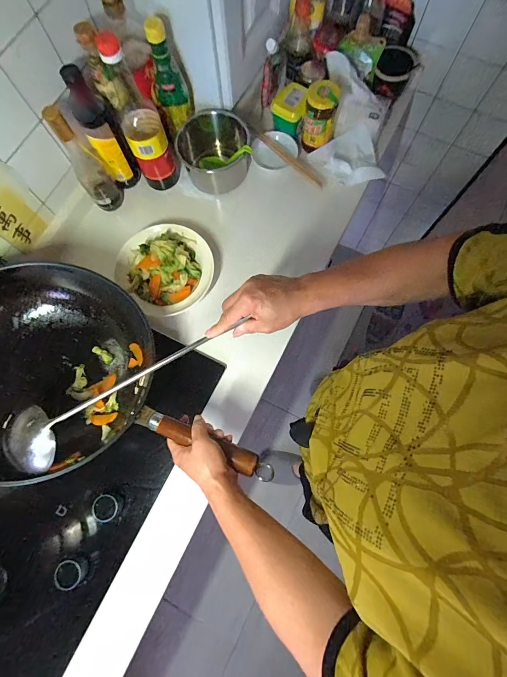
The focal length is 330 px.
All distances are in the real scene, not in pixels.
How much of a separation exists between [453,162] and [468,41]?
0.966 ft

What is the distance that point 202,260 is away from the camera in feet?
2.132

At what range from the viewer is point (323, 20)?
688 mm

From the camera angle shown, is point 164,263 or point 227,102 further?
point 227,102

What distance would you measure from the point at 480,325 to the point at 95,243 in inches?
28.89

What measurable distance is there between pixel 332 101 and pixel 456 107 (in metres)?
0.428

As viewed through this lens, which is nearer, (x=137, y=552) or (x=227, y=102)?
(x=227, y=102)

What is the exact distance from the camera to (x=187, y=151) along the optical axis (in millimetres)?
666

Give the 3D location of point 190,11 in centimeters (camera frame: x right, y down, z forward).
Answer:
(-10.8, -55.7, 56.1)

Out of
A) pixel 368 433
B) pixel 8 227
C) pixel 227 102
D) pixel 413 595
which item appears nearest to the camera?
pixel 413 595

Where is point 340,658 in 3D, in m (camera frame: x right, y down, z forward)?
(0.076, 0.279, 0.287)

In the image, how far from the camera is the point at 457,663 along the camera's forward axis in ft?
0.618

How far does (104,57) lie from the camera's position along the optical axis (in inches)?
19.58

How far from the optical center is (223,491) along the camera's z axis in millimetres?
400

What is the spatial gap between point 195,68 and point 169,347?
0.551m

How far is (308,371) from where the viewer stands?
1321 millimetres

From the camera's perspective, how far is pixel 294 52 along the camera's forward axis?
2.352 ft

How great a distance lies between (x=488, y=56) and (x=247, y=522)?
1.049m

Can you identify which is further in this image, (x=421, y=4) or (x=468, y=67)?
(x=468, y=67)

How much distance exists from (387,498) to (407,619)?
72 millimetres

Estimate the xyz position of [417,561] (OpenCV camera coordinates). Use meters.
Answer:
(0.107, 0.146, 0.215)

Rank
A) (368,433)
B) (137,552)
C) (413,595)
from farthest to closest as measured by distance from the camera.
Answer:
(137,552)
(368,433)
(413,595)

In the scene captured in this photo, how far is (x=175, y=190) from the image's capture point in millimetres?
738
